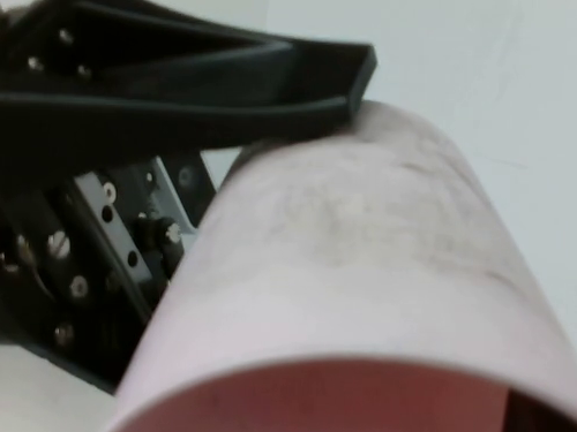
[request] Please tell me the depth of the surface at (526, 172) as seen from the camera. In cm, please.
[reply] 63.4 cm
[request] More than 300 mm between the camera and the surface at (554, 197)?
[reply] Yes
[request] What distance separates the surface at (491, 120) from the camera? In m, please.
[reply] 0.661 m
